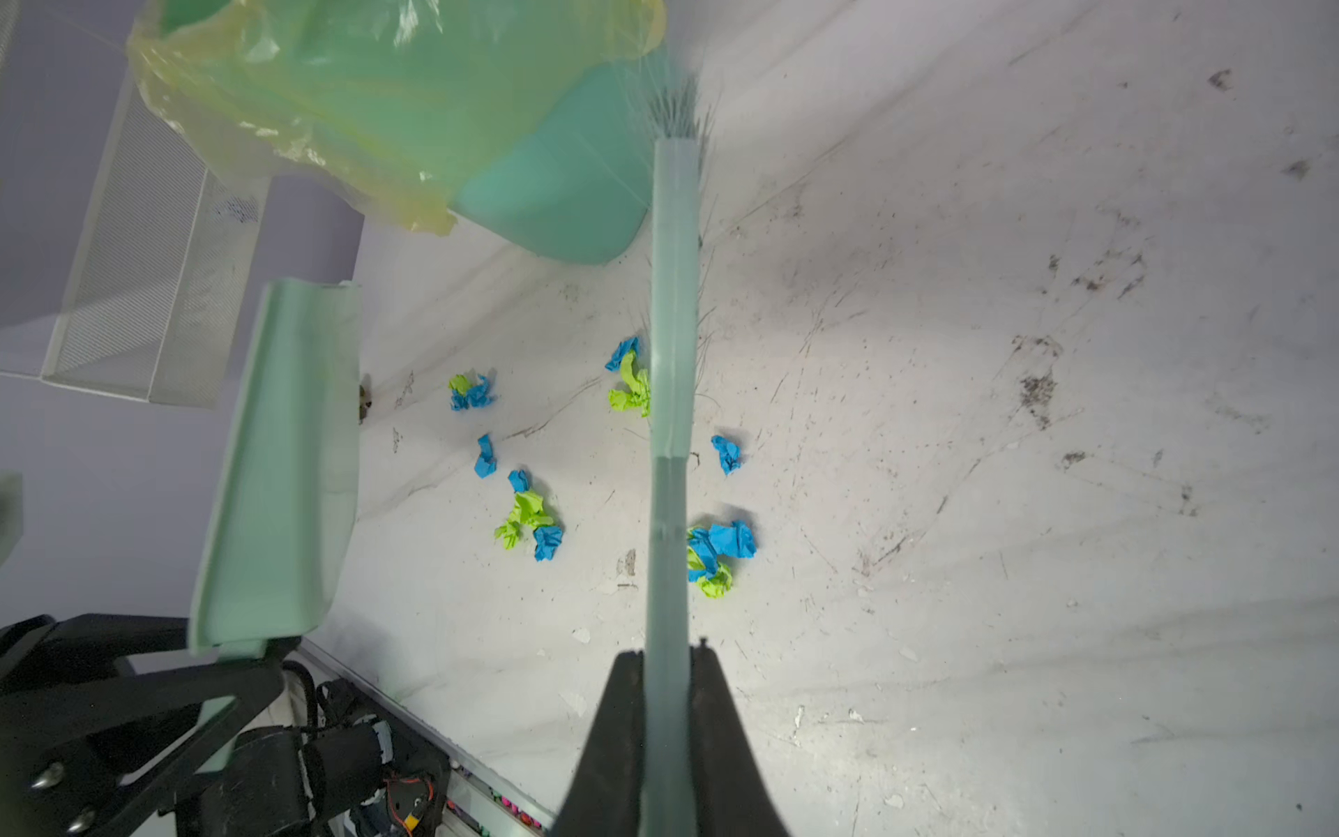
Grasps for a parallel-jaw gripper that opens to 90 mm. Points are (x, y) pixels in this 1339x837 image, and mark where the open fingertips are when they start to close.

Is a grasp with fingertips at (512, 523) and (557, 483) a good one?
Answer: Yes

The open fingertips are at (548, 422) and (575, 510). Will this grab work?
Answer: No

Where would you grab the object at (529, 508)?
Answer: [[530, 484], [557, 564]]

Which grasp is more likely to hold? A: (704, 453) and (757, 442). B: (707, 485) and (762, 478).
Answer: A

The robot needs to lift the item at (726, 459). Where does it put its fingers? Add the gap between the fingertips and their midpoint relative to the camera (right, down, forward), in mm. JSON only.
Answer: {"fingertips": [[706, 461], [756, 445]], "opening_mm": 39, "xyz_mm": [50, 32, 334]}

